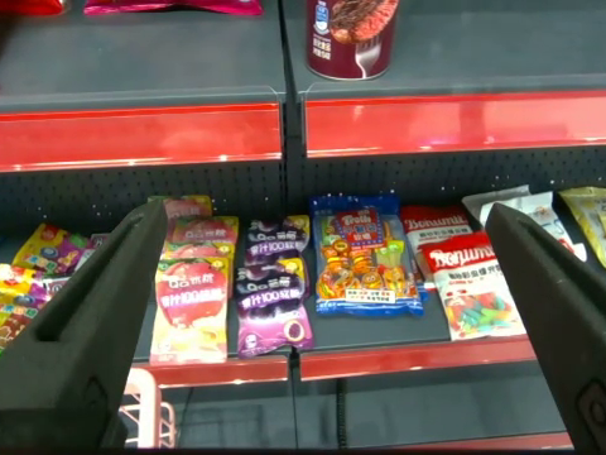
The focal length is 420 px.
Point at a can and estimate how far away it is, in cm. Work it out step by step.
Pixel: (351, 24)
Opposite edges: (307, 39), (393, 39)
Span in pixels = 393 - 307 = 86 px
Physical span: about 6.6 cm
Depth = focal length * physical span / span in pixels = 420 * 6.6 / 86 = 32.2 cm
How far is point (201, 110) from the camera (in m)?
0.32
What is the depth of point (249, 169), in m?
0.76
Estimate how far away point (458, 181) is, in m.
0.81
